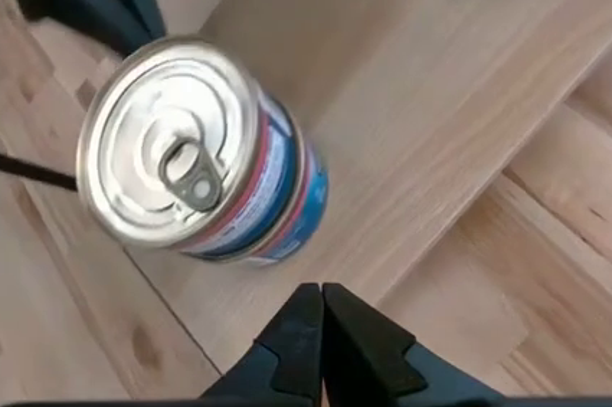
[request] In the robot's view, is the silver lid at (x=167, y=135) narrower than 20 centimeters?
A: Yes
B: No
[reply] A
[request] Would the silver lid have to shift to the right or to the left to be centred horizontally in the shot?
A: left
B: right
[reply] B
